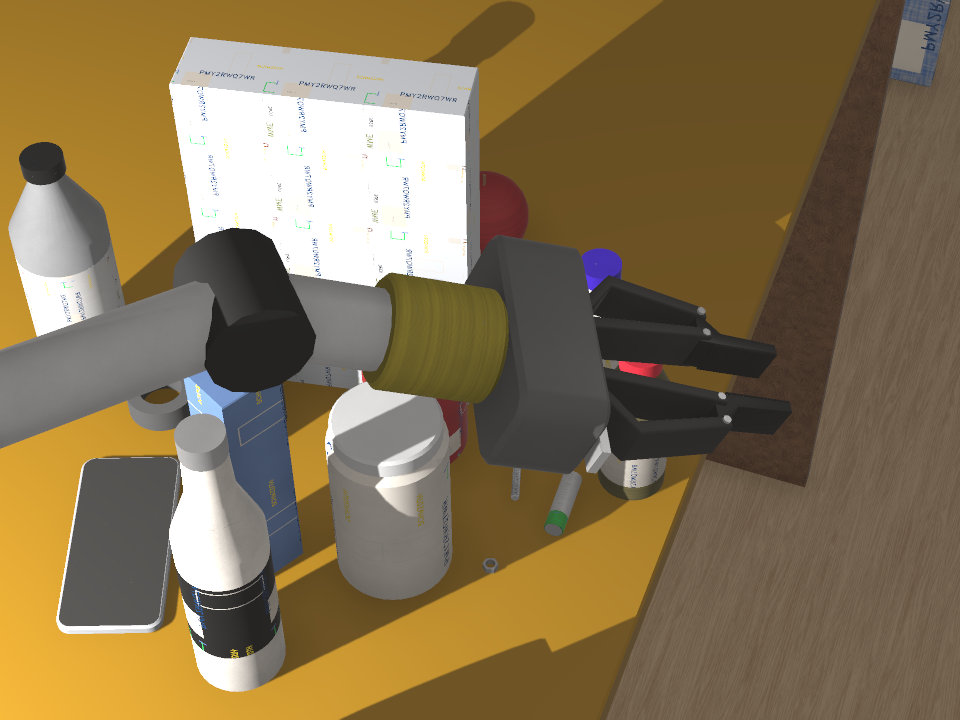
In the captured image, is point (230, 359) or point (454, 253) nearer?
point (230, 359)

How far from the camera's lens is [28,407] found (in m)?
0.83

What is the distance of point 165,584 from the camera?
1261 millimetres

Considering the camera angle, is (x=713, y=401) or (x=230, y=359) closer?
(x=230, y=359)

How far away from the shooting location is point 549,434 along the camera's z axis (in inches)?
35.97

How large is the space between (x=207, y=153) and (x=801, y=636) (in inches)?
52.94

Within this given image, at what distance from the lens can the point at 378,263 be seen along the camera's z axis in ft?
4.20

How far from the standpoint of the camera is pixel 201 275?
0.89m

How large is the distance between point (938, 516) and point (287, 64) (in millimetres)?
1514

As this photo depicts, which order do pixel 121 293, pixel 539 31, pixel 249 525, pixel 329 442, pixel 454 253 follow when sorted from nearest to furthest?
pixel 249 525 → pixel 329 442 → pixel 454 253 → pixel 121 293 → pixel 539 31

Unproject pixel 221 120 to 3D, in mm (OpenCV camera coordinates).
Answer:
(-170, -158, 1207)

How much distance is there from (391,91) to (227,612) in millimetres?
349

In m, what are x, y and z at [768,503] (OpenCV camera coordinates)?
(0.390, 0.194, 2.477)

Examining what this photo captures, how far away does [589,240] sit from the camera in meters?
1.50

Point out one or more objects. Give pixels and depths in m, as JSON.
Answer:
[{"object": "battery", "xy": [563, 503], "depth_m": 1.297}, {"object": "box", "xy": [333, 162], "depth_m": 1.217}]

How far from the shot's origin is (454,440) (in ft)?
4.32

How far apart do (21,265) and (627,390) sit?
0.54 meters

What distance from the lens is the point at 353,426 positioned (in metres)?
1.17
